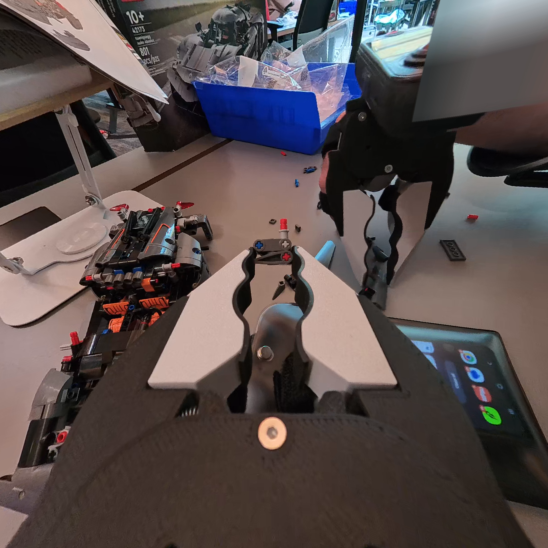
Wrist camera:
> Depth reading at the spot at <406, 141>, in centimeters? No need to be exact. Digits only.
17
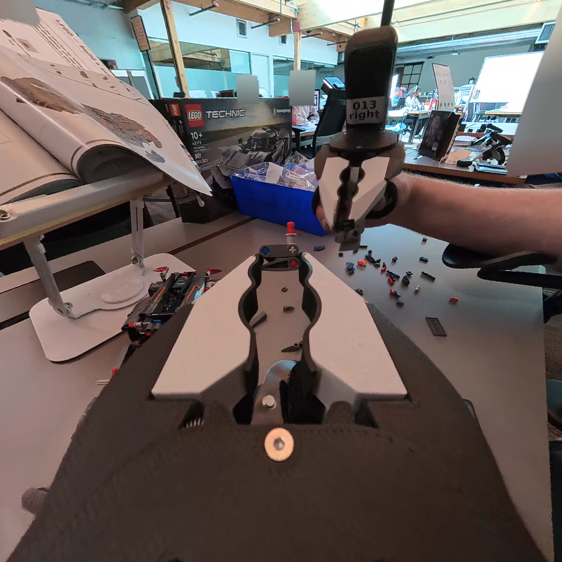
> Depth reading at the spot at <101, 232>, in centimeters? No need to be exact. Digits only.
103
